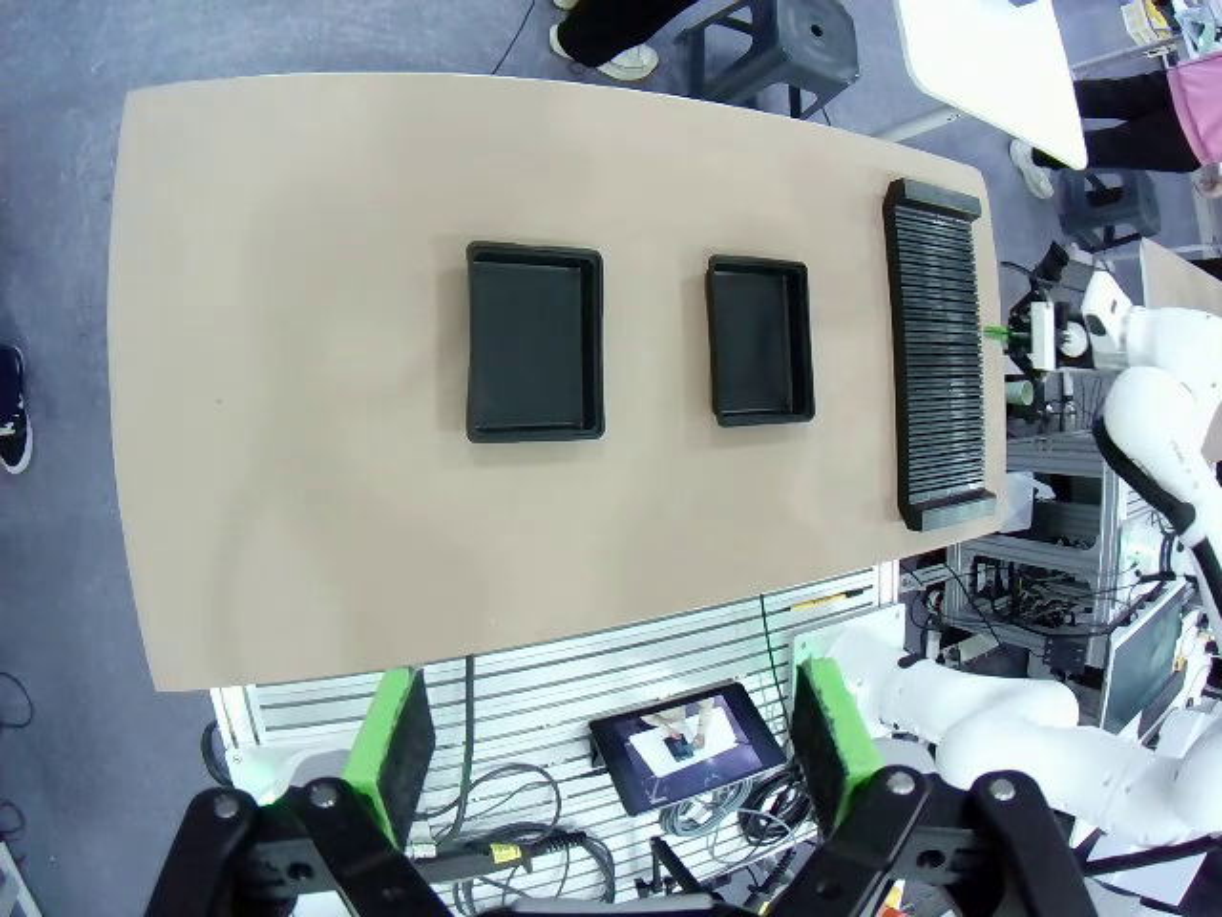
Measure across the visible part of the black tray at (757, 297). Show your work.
Real size ≈ 19.0 cm
Opposite edges: (755, 258), (764, 422)
Size in the image = sqrt((764 - 755)^2 + (422 - 258)^2) = 164 px
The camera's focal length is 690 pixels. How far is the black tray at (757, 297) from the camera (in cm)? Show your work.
Distance from the camera = focal length * real size / size in the image = 690 * 19.0 / 164 = 79.9 cm
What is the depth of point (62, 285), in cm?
111.3
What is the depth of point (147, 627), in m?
0.542
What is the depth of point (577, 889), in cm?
89.8
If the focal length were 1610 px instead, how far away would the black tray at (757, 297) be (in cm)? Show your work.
Distance from the camera = focal length * real size / size in the image = 1610 * 19.0 / 164 = 186.5 cm
